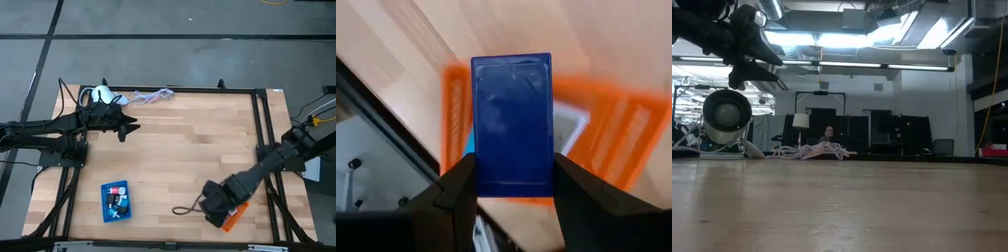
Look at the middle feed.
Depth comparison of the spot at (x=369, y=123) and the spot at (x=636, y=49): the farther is the spot at (x=369, y=123).
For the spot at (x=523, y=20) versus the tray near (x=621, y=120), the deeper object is the tray near (x=621, y=120).
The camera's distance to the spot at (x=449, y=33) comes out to 18.9 centimeters.
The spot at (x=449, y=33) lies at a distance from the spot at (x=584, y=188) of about 16.8 centimeters.
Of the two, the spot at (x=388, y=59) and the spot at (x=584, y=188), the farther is the spot at (x=388, y=59).
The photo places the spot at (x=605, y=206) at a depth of 6.2 centimeters.
